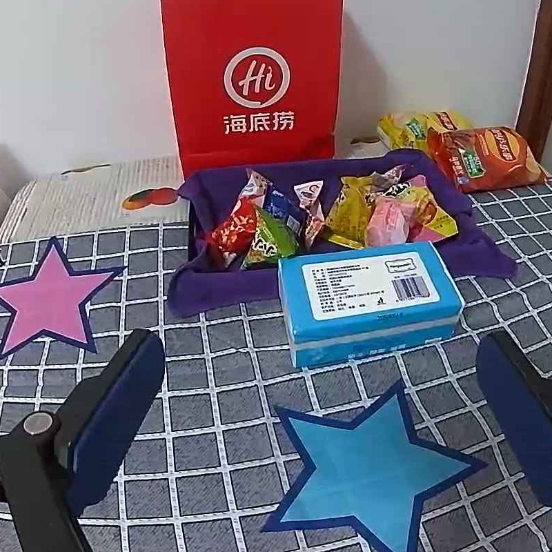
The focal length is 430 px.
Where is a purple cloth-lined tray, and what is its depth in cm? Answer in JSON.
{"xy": [199, 288], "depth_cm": 39.8}
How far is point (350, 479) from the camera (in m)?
0.274
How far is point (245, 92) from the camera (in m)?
0.524
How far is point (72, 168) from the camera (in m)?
0.620
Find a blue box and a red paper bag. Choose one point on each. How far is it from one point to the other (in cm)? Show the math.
Blue box: pixel (352, 304), depth ~ 35.3 cm
Red paper bag: pixel (252, 52), depth ~ 49.3 cm
Gap in the image plane ~ 29.9 cm
Depth gap = 49.3 - 35.3 = 14.0 cm
Distance = sqrt(gap in the image plane**2 + depth gap**2) = sqrt(29.9**2 + 14.0**2) = 33.0 cm
